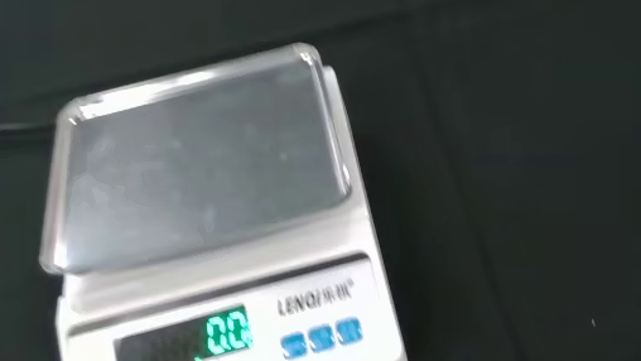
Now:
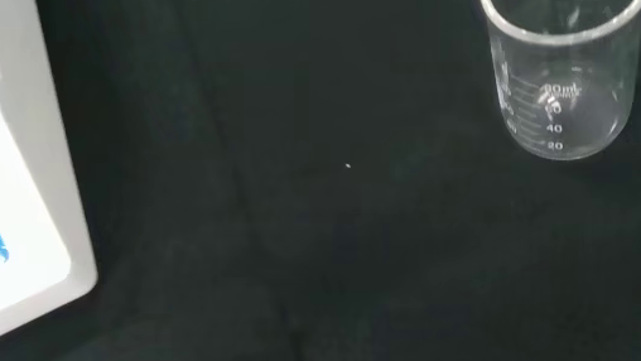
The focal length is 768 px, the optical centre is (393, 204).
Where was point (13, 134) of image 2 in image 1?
[378, 257]
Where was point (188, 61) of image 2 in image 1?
[471, 225]
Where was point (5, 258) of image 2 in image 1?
[360, 339]
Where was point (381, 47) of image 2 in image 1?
[619, 242]
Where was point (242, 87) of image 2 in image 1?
[512, 251]
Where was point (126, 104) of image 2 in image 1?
[425, 247]
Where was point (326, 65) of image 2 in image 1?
[576, 247]
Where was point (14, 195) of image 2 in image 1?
[372, 297]
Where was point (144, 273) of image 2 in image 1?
out of view
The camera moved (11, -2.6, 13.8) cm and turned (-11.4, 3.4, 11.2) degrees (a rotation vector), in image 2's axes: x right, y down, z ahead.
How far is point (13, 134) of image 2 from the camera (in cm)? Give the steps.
In image 1: (378, 257)
Lens distortion: small
Without the rotation = (378, 257) rotated by (11.4, -3.4, -11.2) degrees = (328, 111)
Parallax in x = 328 - 13 = 315 px
Pixels from centre = 328 - 393 = -65 px
Depth = (focal length × move right - pixels from centre × move ahead) / parallax = (768 × 11 - (-65) × 13.8) / 315 = (8448 - (-897)) / 315 = 9345 / 315 = 29.7 cm
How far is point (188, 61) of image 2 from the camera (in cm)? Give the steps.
In image 1: (471, 225)
Lens distortion: small
Without the rotation = (471, 225) rotated by (11.4, -3.4, -11.2) degrees = (414, 61)
Parallax in x = 414 - 188 = 226 px
Pixels from centre = 414 - 393 = 21 px
Depth = (focal length × move right - pixels from centre × move ahead) / parallax = (768 × 11 - 21 × 13.8) / 226 = (8448 - 289.8) / 226 = 8158.2 / 226 = 36.1 cm
